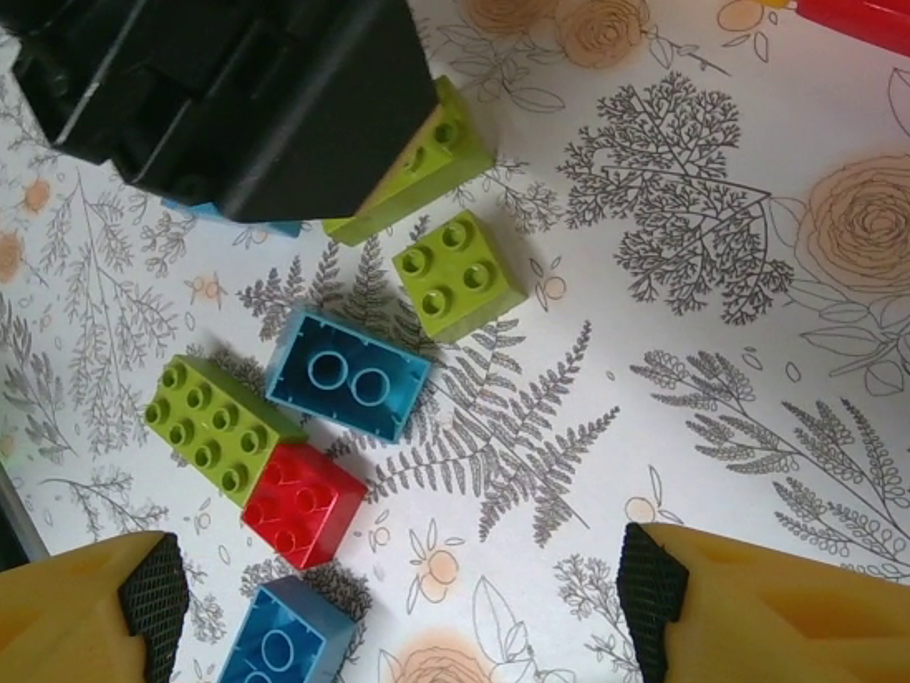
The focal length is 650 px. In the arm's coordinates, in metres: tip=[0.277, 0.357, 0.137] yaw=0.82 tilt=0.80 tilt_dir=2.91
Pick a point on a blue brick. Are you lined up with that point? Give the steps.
Blue brick: at (287, 652)
Going straight down, the gripper lands at: (580, 507)
Error right in the picture ≈ -0.099 m
Error up in the picture ≈ -0.048 m
Picture right, in the arm's axes = (cos(yaw), sin(yaw)) = (cos(0.82), sin(0.82)) = (0.682, 0.731)
Picture up, in the arm's axes = (-sin(yaw), cos(yaw)) = (-0.731, 0.682)
Move = error right * picture right + error up * picture up = -0.099 * (0.682, 0.731) + (-0.048) * (-0.731, 0.682) = (-0.032, -0.105) m
Target = tip + move = (0.277, 0.357) + (-0.032, -0.105) = (0.245, 0.252) m
Length of the move = sqrt((-0.032)^2 + (-0.105)^2) = 0.110 m
Lined up (within 0.02 m)? 0.110 >= 0.02, so no
